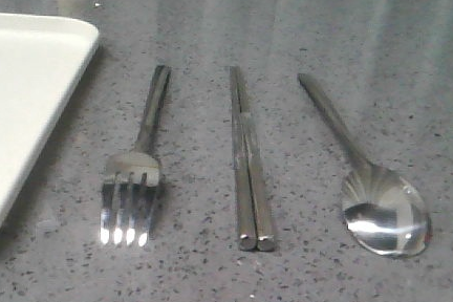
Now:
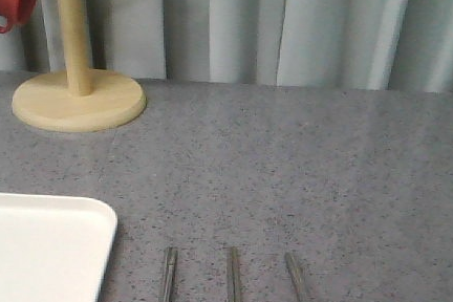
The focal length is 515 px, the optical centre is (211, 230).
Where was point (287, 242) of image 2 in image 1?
[300, 68]
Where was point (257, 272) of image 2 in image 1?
[266, 87]
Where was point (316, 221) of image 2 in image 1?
[332, 55]
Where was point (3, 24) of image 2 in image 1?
out of view
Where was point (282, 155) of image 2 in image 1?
[290, 10]
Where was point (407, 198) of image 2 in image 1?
[434, 42]
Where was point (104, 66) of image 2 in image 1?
out of view
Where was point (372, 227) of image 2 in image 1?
[398, 59]
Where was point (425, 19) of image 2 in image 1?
out of view
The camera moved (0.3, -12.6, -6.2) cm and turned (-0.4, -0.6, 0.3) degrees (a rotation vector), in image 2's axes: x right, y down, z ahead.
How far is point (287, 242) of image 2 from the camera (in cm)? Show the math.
Match in image 1: (300, 68)
Lens distortion: small
Corrected for the turn = (300, 68) rotated by (0.4, 0.6, -0.3) degrees = (305, 63)
Disparity in y = 63 - 242 = -179 px
Pixels from centre = 63 - 230 = -167 px
Depth = (focal length * move down - pixels from centre * move ahead) / disparity = (515 * (-12.6) - (-167) * (-6.2)) / (-179) = (-6489 - 1035.4) / (-179) = -7524.4 / (-179) = 42.0 cm
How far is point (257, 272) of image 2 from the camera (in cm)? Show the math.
Match in image 1: (266, 87)
Lens distortion: small
Corrected for the turn = (266, 87) rotated by (0.4, 0.6, -0.3) degrees = (271, 83)
Disparity in y = 83 - 272 = -189 px
Pixels from centre = 83 - 230 = -147 px
Depth = (focal length * move down - pixels from centre * move ahead) / disparity = (515 * (-12.6) - (-147) * (-6.2)) / (-189) = (-6489 - 911.4) / (-189) = -7400.4 / (-189) = 39.2 cm
